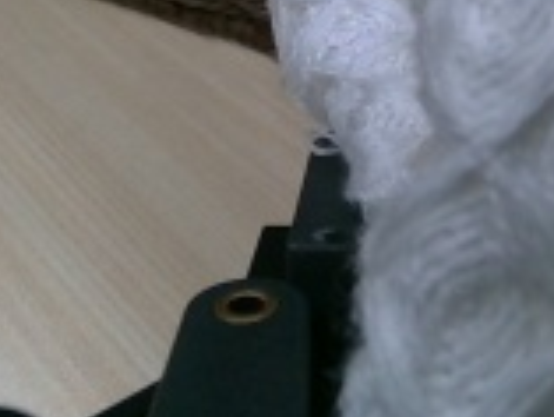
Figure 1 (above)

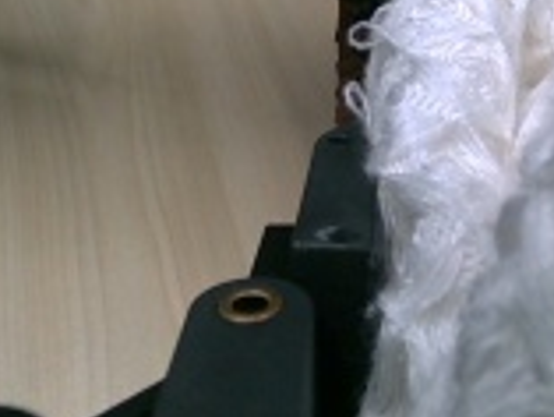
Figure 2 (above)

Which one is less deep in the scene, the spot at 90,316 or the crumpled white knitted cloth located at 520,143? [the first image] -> the crumpled white knitted cloth located at 520,143
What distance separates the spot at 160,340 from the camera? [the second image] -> roughly 244 mm
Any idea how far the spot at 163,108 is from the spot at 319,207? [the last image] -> roughly 231 mm
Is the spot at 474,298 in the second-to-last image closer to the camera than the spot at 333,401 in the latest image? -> yes
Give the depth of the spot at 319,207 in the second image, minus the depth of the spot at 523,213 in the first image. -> 29 mm
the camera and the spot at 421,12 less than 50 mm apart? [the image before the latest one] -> no
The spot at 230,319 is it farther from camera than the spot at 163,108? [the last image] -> no
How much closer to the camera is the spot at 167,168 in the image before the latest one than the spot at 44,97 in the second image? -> 121 mm
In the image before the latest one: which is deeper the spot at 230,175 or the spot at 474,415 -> the spot at 230,175
